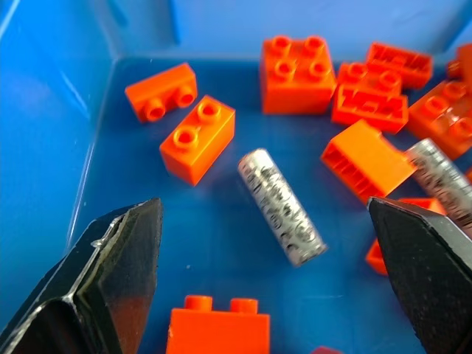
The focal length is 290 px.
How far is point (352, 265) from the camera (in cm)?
13.1
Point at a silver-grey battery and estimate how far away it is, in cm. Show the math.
Pixel: (289, 221)
Edges: (248, 153), (311, 258)
Size in pixels = sqrt((311 - 248)**2 + (258 - 153)**2) = 122 px
Physical size ~ 5.5 cm
Depth = focal length * physical size / size in pixels = 290 * 5.5 / 122 = 13.1 cm
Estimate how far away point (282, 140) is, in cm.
16.0
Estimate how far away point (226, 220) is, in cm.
14.0
